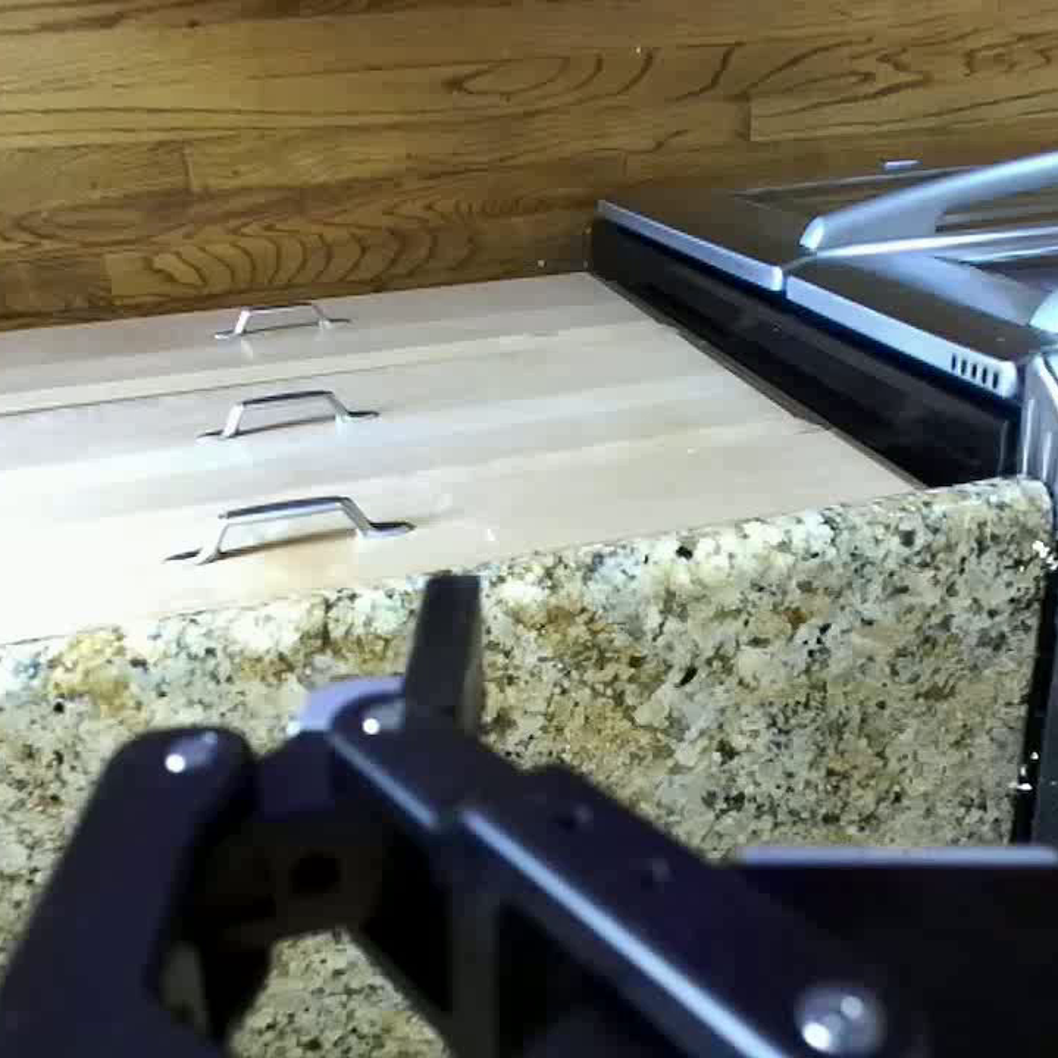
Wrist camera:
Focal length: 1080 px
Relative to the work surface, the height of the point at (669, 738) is 0.0 cm.
